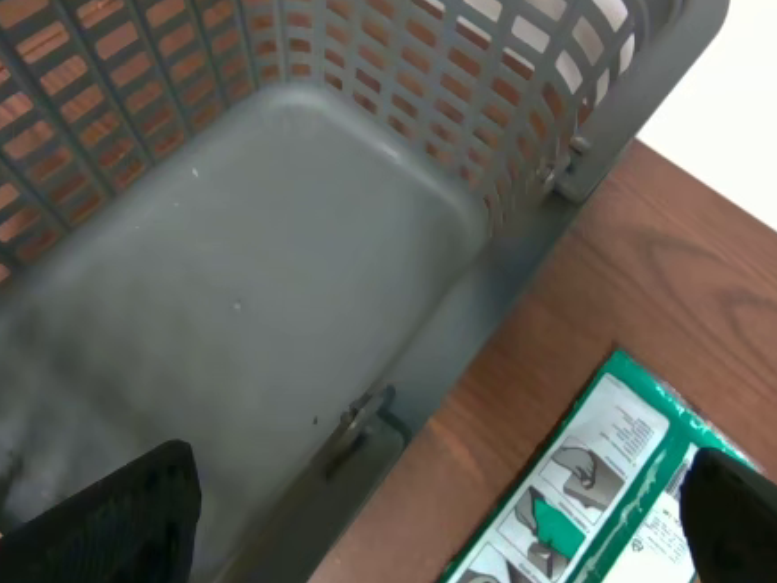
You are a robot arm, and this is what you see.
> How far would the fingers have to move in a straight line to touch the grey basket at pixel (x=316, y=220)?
39.0 centimetres
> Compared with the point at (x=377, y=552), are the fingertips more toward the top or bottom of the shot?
top
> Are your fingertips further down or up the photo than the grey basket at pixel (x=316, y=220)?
down
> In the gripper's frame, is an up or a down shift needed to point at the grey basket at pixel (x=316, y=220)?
down
